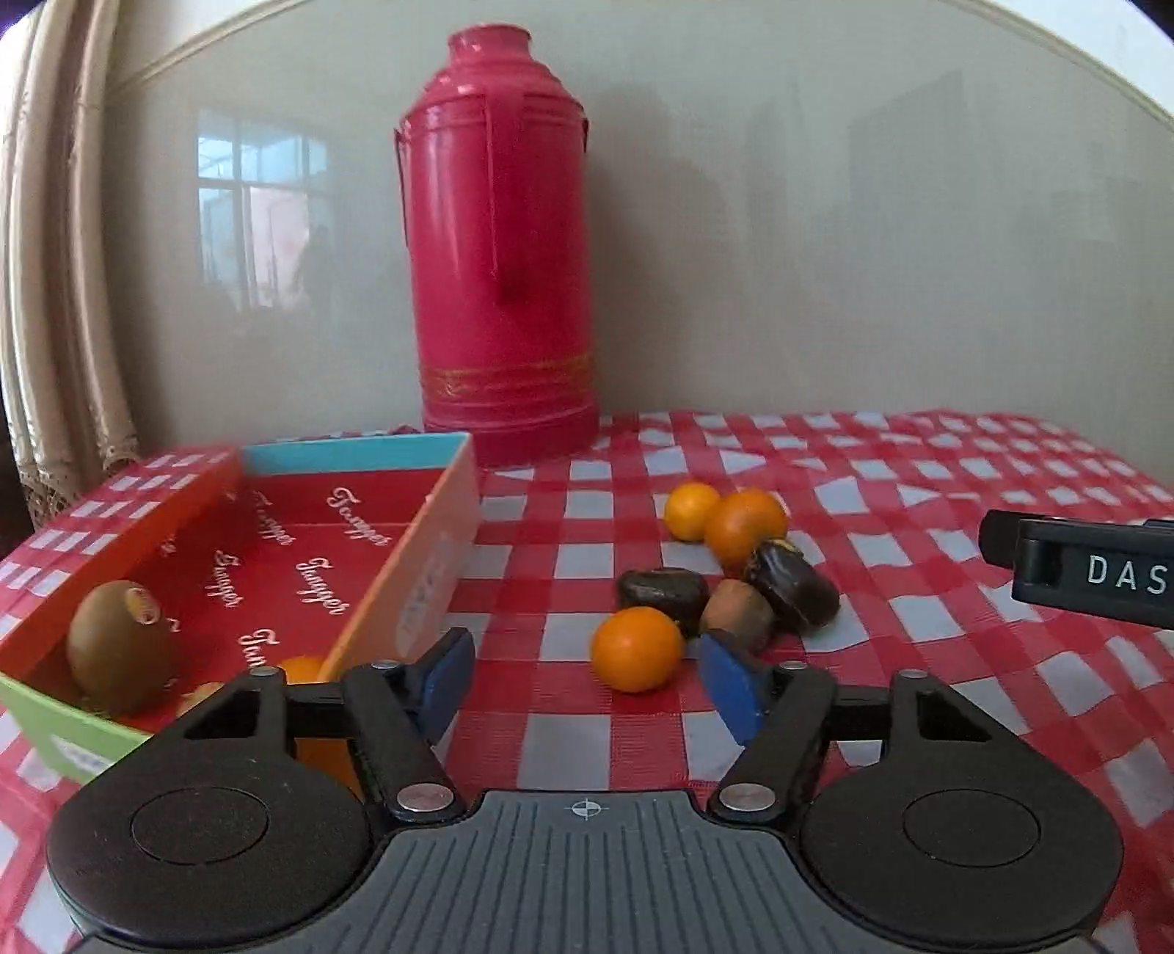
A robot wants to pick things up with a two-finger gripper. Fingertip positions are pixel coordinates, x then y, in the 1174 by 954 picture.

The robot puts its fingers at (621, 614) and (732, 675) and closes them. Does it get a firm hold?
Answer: No

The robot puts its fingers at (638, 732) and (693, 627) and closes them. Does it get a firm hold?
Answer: No

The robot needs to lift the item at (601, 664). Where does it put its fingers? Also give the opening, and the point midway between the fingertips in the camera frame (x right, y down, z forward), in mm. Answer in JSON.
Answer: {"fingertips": [[584, 641], [688, 699]], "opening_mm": 51, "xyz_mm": [18, 60, 198]}

